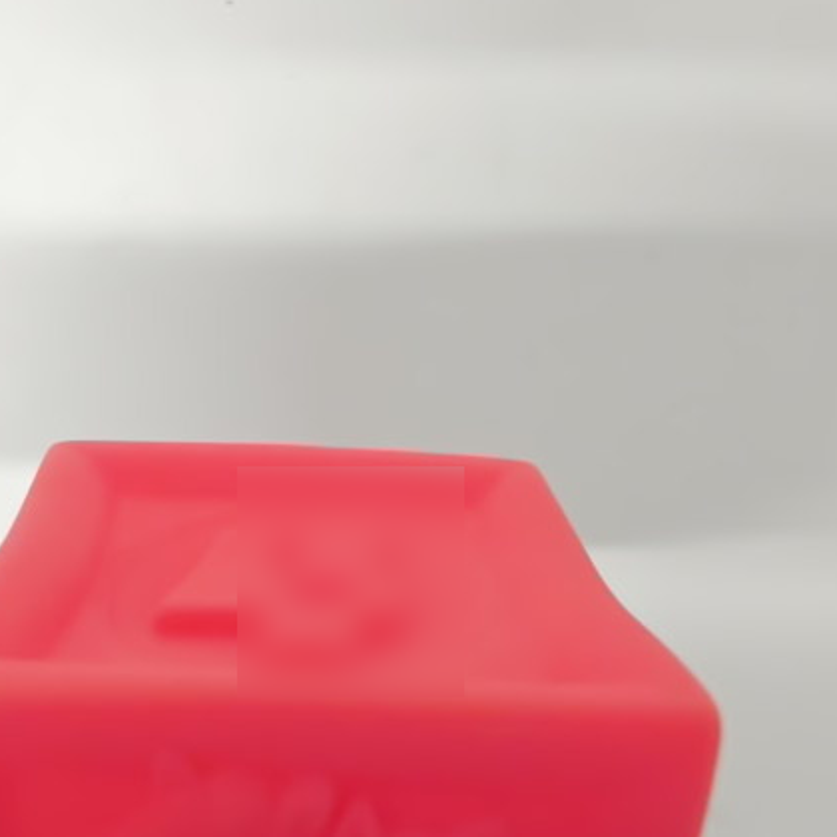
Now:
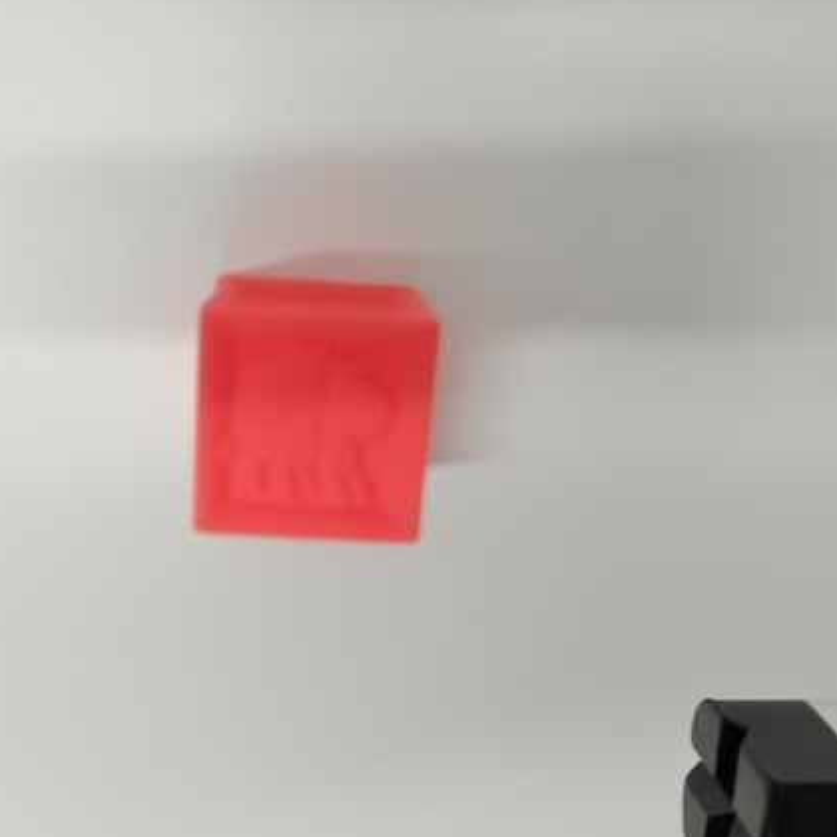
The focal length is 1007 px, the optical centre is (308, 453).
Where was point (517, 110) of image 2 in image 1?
[543, 100]
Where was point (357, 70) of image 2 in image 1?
[317, 36]
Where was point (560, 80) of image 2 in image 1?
[607, 59]
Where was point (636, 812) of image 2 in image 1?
out of view
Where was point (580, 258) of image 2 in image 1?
[626, 310]
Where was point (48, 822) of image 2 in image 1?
out of view
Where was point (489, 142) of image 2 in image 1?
[502, 145]
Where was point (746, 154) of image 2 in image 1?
out of view
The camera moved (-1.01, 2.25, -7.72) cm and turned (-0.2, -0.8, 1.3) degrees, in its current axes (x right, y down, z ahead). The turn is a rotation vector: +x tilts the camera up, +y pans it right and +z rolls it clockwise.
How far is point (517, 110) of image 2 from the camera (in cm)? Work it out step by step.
Match in image 1: (543, 100)
Lens distortion: small
Corrected for the turn = (543, 100) rotated by (0.2, 0.8, -1.3) degrees = (550, 89)
Shift in x = 550 - 517 = 33 px
Pixels from centre = 550 - 308 = 242 px
Depth = (focal length · move right - pixels from centre · move ahead) / shift = (1007 · (-1.01) - 242 · (-7.72)) / 33 = (-1017.07 - (-1868.24)) / 33 = 851.17 / 33 = 25.8 cm
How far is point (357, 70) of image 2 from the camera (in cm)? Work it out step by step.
Match in image 1: (317, 36)
Lens distortion: small
Corrected for the turn = (317, 36) rotated by (0.2, 0.8, -1.3) degrees = (322, 32)
Shift in y = 32 - 70 = -38 px
Pixels from centre = 32 - 453 = -421 px
Depth = (focal length · move down - pixels from centre · move ahead) / shift = (1007 · 2.25 - (-421) · (-7.72)) / (-38) = (2265.75 - 3250.12) / (-38) = -984.37 / (-38) = 25.9 cm
